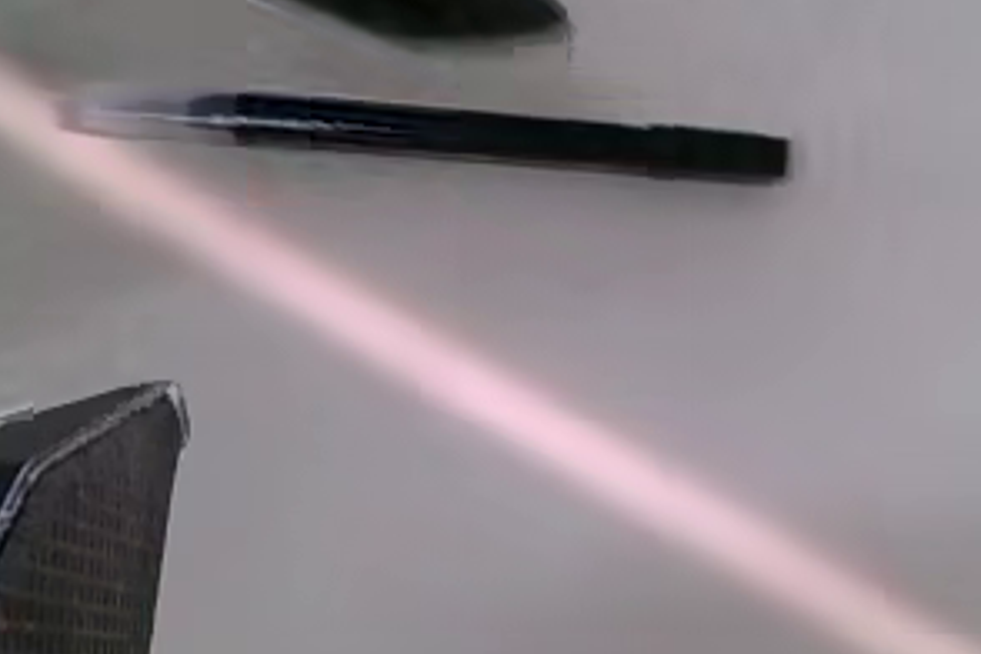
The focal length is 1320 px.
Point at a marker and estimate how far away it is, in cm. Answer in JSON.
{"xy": [462, 135], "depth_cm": 28.7}
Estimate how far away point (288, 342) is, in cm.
25.7
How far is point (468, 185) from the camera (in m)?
0.283
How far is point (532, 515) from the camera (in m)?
0.235
